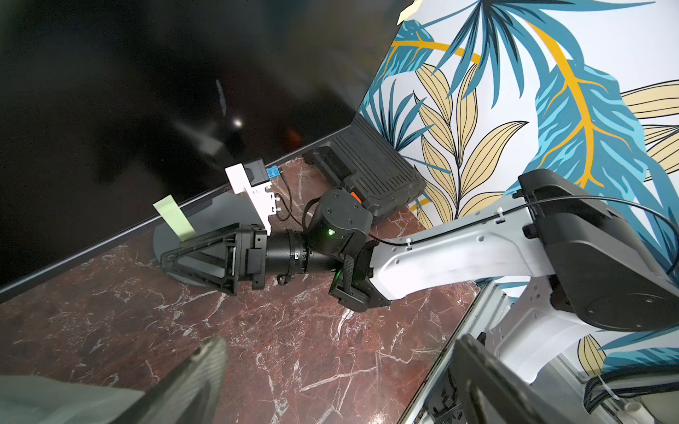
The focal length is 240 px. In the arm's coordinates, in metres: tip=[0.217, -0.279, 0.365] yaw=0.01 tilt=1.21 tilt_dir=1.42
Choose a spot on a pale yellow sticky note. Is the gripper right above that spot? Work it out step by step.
Pale yellow sticky note: pixel (166, 206)
Spot straight below the gripper: (244, 407)
Error right in the image ≈ -0.140 m
Error up in the image ≈ 0.150 m
Image right, in the arm's axes = (cos(yaw), sin(yaw)) = (cos(0.01), sin(0.01)) = (1.000, 0.010)
Image up, in the arm's axes = (-sin(yaw), cos(yaw)) = (-0.010, 1.000)
Move = error right * image right + error up * image up = -0.140 * (1.000, 0.010) + 0.150 * (-0.010, 1.000) = (-0.142, 0.149) m
Goal = tip + move = (0.217, -0.279) + (-0.142, 0.149) = (0.075, -0.130) m
Length of the move = sqrt((-0.142)^2 + 0.149^2) = 0.206 m
Lined up (within 0.02 m)? 0.206 >= 0.02, so no
